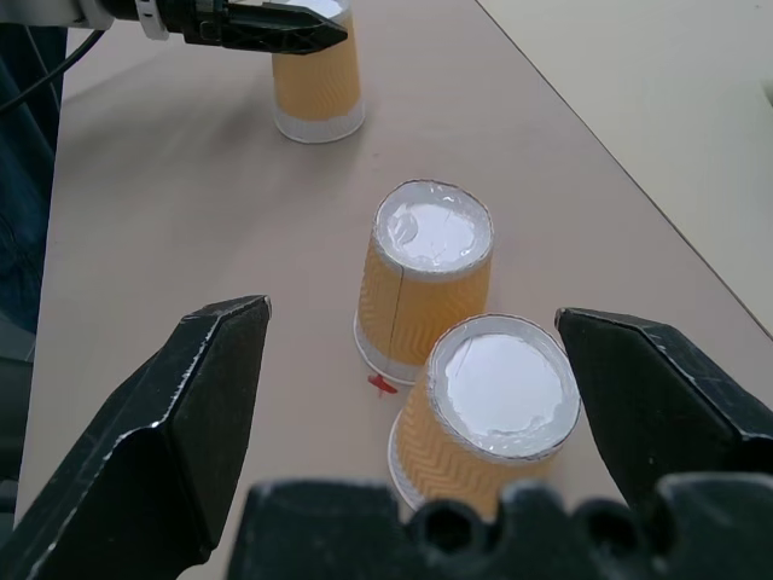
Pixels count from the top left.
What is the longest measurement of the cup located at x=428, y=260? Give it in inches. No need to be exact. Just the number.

4

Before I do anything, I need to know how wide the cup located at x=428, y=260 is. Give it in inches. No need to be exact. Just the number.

2

